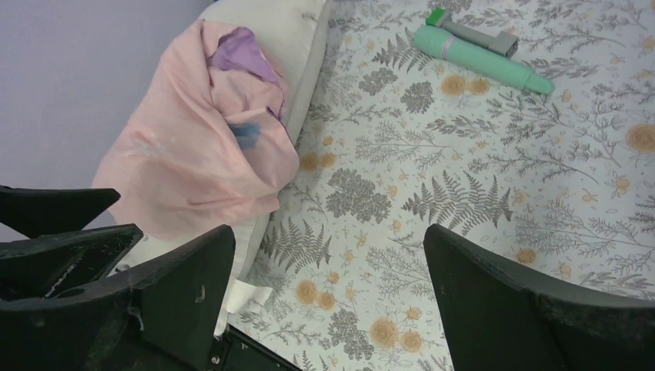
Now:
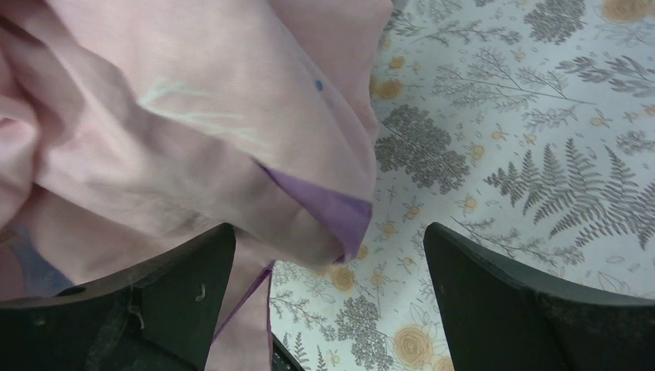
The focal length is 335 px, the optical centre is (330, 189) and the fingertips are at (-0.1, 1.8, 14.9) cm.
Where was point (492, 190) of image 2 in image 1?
[408, 213]
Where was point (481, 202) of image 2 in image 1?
[403, 222]
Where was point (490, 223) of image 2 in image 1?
[412, 235]
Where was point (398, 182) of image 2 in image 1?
[348, 222]
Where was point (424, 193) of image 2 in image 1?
[366, 226]
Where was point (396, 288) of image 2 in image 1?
[364, 296]
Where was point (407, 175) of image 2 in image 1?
[352, 216]
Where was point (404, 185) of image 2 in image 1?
[352, 223]
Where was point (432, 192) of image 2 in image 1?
[371, 223]
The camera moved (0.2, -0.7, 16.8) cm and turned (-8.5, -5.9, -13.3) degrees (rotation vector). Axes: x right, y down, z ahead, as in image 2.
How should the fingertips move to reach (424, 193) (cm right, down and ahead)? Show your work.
In image 1: (366, 226)
Lens distortion: small
Without the rotation = (366, 226) rotated by (8.5, 5.9, 13.3) degrees = (397, 188)
Shift in x = 397 - 424 = -27 px
Pixels from centre = 397 - 330 = 67 px
Depth = (focal length * move right - pixels from centre * move ahead) / shift = (335 * 0.2 - 67 * 16.8) / (-27) = (67 - 1125.6) / (-27) = -1058.6 / (-27) = 39.2 cm
Right of the camera = (x - centre x) * depth / focal length = (424 - 330) * 39.2 / 335 = 11.0 cm
Down from the camera = (y - centre y) * depth / focal length = (193 - 189) * 39.2 / 335 = 0.5 cm
Offset = (right, down, depth) - fingertips = (11.0, 0.5, 39.2) - (-0.1, 1.8, 14.9) = (11.1, -1.3, 24.3) cm
Between the fingers? no
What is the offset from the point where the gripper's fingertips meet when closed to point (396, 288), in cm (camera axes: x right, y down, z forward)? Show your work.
In image 1: (364, 296)
Lens distortion: small
Without the rotation = (364, 296) rotated by (8.5, 5.9, 13.3) degrees = (378, 253)
Shift in y = 253 - 288 = -35 px
Pixels from centre = 253 - 189 = 64 px
Depth = (focal length * move down - pixels from centre * move ahead) / shift = (335 * (-0.7) - 64 * 16.8) / (-35) = (-234.5 - 1075.2) / (-35) = -1309.7 / (-35) = 37.4 cm
Right of the camera = (x - centre x) * depth / focal length = (396 - 330) * 37.4 / 335 = 7.4 cm
Down from the camera = (y - centre y) * depth / focal length = (288 - 189) * 37.4 / 335 = 11.1 cm
Offset = (right, down, depth) - fingertips = (7.4, 11.1, 37.4) - (-0.1, 1.8, 14.9) = (7.5, 9.3, 22.5) cm
Between the fingers? no
